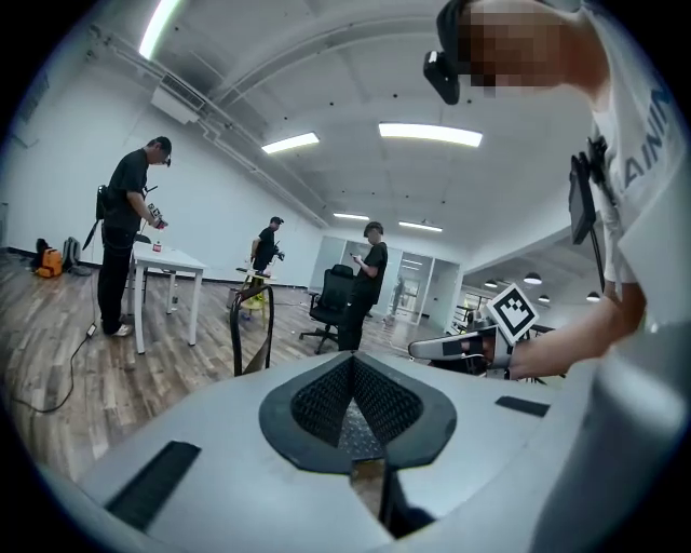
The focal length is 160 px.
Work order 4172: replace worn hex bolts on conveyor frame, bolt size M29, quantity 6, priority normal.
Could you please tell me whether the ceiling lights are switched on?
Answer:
Yes, they are on.
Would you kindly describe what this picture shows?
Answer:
A fisheye view from a gripper shows a bright room with a wood-look floor, where several people in dark shirts stand near tables and chairs while a person in a white top leans in close on the right.
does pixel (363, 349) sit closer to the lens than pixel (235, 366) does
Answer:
No
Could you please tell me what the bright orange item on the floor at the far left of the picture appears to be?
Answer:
It appears to be an orange bag or backpack.
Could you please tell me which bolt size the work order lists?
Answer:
Bolt size M29.
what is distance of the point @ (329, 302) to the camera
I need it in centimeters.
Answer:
229 cm
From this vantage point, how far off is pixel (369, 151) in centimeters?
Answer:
297 cm
